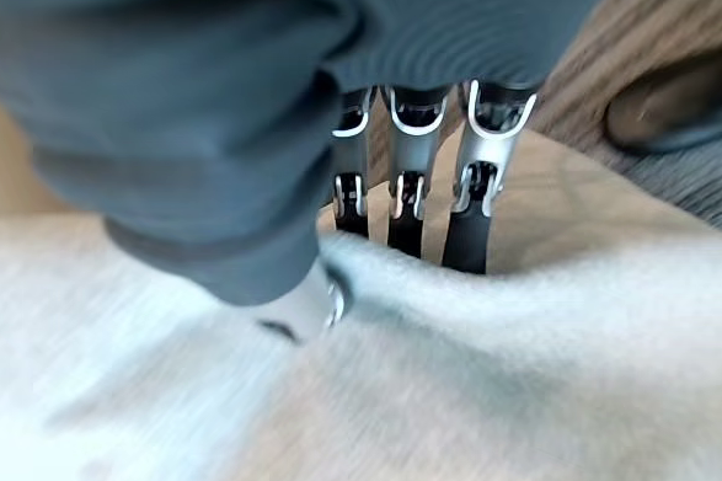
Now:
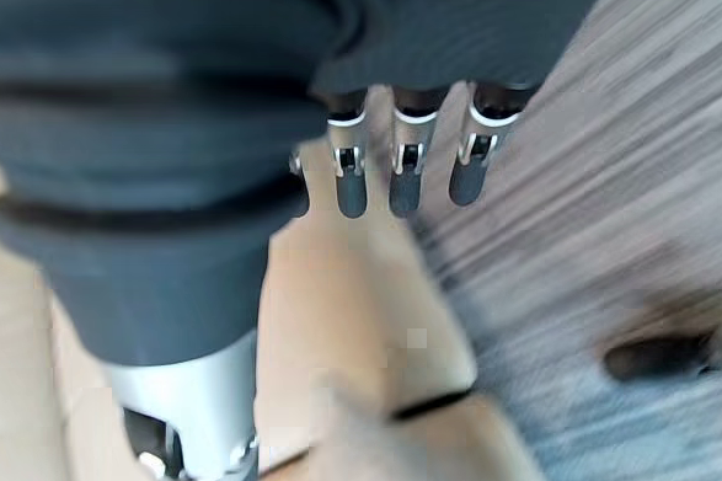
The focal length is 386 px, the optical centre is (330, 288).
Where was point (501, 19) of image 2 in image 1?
on the gripper
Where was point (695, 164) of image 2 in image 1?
out of view
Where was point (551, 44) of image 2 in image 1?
on the gripper
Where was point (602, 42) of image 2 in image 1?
out of view
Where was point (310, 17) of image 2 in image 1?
on the gripper
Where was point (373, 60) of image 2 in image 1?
on the gripper
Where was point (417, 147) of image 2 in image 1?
on the gripper
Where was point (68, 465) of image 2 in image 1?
out of view
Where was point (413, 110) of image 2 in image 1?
on the gripper
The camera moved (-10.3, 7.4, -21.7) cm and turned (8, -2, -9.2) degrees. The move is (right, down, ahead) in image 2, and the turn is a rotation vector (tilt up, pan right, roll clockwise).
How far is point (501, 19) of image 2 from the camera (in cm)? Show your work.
Same point in image 1: it moves with the camera, so can't triangulate
Depth ~ 6.8 cm
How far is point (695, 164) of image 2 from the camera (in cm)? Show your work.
Same point in image 1: out of view, so can't triangulate
Depth ~ 50.6 cm
